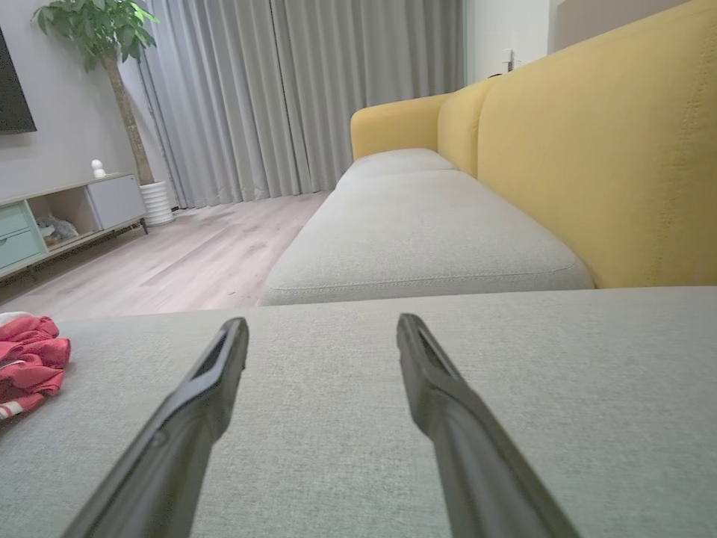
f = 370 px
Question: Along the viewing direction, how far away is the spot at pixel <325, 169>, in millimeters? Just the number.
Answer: 3710

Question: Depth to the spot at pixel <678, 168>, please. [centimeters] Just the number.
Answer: 49.6

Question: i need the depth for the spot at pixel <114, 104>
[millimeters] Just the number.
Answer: 3095

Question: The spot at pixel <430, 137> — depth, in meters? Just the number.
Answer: 2.705

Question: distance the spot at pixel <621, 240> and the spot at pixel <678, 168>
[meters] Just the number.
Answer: 0.121

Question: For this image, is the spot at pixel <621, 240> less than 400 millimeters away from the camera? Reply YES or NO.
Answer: NO

